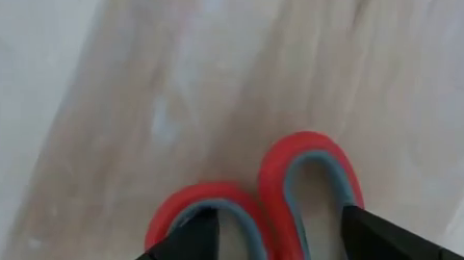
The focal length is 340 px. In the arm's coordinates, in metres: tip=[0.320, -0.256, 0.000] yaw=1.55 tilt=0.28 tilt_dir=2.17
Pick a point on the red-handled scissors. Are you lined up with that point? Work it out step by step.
Red-handled scissors: at (286, 230)
Going straight down, the gripper lands at: (278, 218)
Gap right in the picture ≈ 0.002 m
Gap up in the picture ≈ -0.003 m
Picture right, in the arm's axes = (cos(yaw), sin(yaw)) = (cos(1.55), sin(1.55)) = (0.021, 1.000)
Picture up, in the arm's axes = (-sin(yaw), cos(yaw)) = (-1.000, 0.021)
Move = gap right × picture right + gap up × picture up = 0.002 × (0.021, 1.000) + (-0.003) × (-1.000, 0.021) = (0.003, 0.002) m
New position = tip + move = (0.320, -0.256) + (0.003, 0.002) = (0.323, -0.254) m
Distance to move = √(0.003² + 0.002²) = 0.004 m
Lined up (within 0.02 m)? 0.004 < 0.02, so yes
